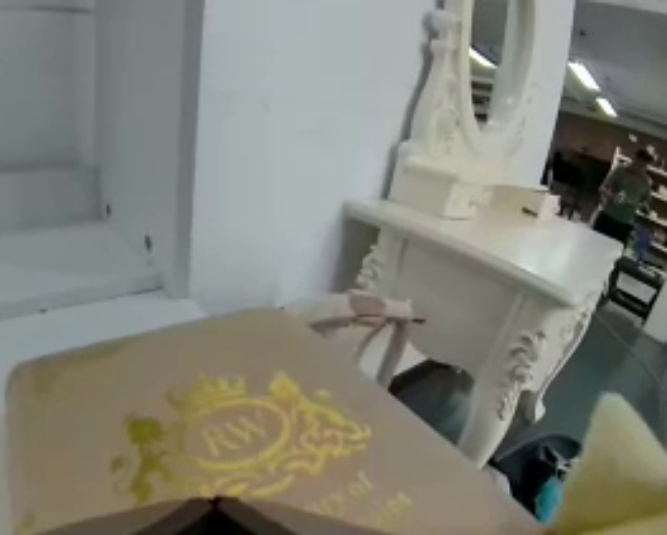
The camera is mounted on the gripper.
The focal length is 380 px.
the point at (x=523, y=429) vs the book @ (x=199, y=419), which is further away point at (x=523, y=429)
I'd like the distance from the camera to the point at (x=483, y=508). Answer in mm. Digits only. 144
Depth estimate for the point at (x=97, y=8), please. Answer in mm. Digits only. 351
